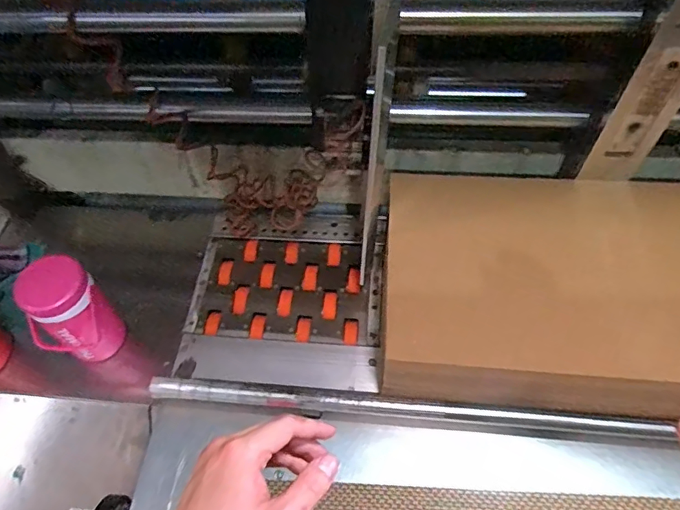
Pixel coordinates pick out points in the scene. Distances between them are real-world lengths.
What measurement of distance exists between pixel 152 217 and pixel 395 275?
0.770 m

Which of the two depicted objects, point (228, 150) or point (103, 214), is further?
point (103, 214)

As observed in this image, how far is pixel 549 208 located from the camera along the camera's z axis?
0.908 m

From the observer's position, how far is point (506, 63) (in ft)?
3.654

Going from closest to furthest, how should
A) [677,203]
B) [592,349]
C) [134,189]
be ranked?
[592,349] → [677,203] → [134,189]

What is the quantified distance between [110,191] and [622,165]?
45.87 inches

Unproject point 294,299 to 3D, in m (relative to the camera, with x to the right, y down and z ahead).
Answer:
(-0.100, 0.097, 1.086)

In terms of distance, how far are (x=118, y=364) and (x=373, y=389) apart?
0.568 m

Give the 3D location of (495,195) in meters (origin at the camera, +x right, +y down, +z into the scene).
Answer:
(0.276, -0.107, 0.909)

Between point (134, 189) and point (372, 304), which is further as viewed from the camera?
point (134, 189)

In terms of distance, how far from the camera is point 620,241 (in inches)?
35.10

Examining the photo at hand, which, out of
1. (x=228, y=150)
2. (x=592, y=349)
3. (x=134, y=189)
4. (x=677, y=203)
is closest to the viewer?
(x=592, y=349)

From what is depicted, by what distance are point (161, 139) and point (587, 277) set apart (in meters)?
0.952

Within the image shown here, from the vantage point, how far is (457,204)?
899mm

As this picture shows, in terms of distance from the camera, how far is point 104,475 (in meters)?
1.049

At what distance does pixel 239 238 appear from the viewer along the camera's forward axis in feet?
3.876

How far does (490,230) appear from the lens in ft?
2.940

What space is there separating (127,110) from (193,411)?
0.696 meters

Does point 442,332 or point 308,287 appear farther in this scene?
point 308,287

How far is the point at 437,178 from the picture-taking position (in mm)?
898

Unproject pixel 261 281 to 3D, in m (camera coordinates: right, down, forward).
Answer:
(-0.179, 0.059, 1.113)

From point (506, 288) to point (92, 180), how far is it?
1011mm

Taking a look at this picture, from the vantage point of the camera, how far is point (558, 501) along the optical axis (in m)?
0.376
